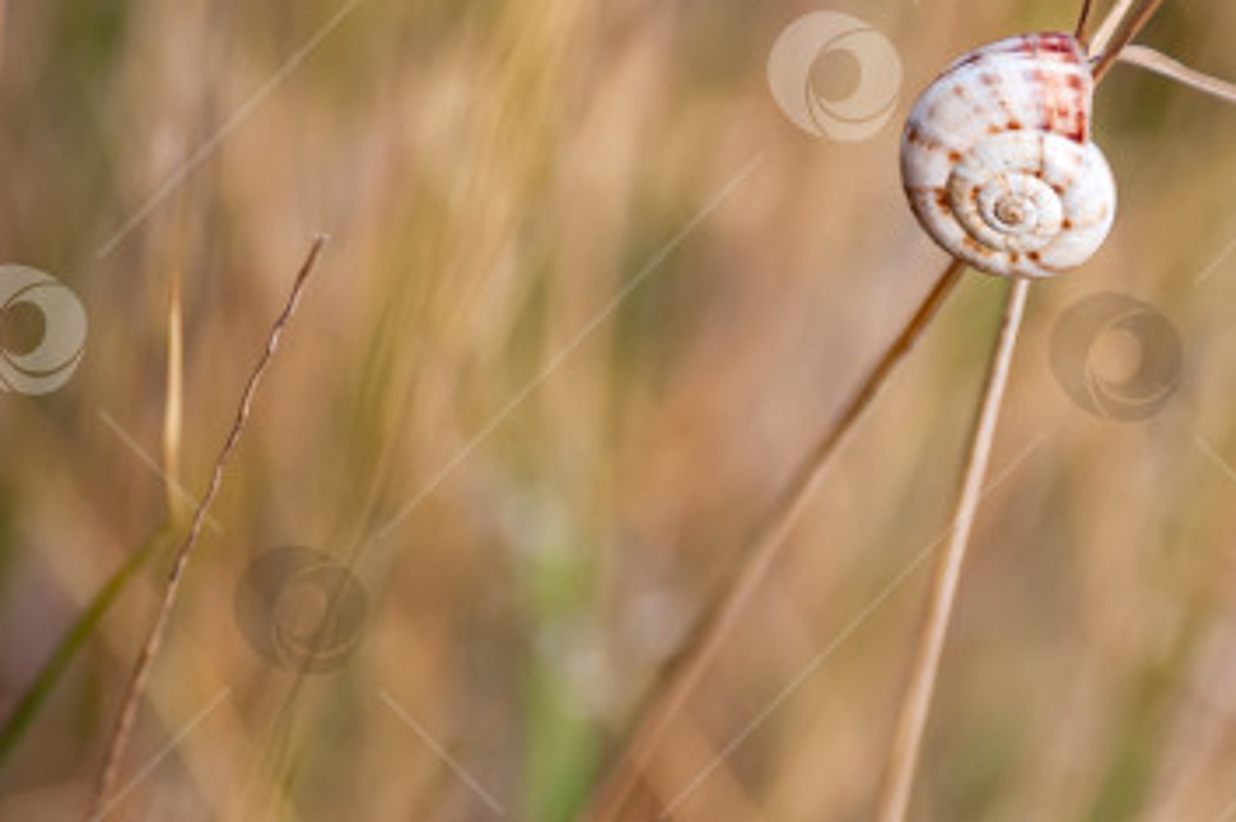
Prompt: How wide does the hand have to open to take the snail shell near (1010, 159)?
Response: 1.3 centimeters

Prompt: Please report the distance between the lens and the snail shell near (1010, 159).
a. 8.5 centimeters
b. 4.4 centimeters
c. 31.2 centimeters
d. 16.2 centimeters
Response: d

